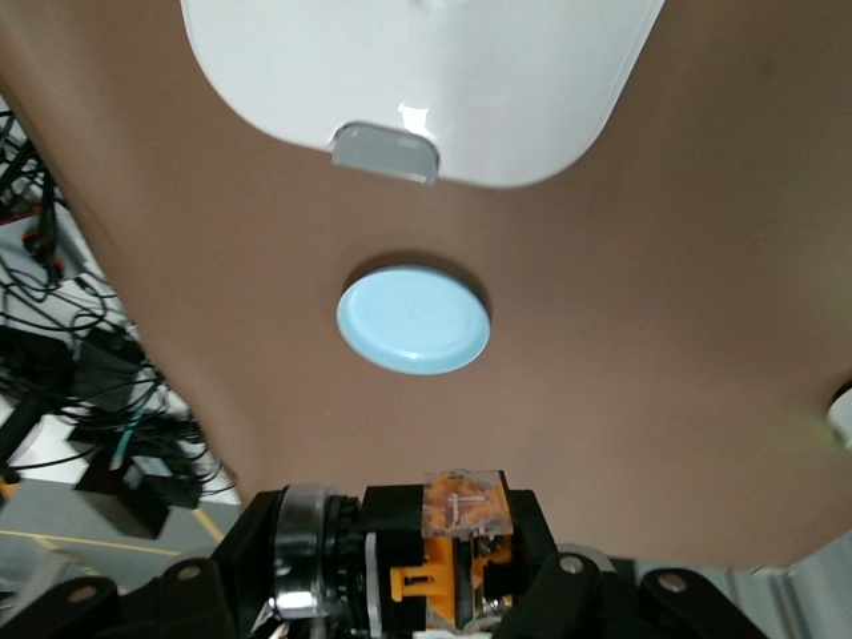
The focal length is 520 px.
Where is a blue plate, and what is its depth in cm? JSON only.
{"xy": [413, 320], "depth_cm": 65.4}
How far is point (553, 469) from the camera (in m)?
0.896
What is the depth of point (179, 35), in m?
0.427
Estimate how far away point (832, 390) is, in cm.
66.2
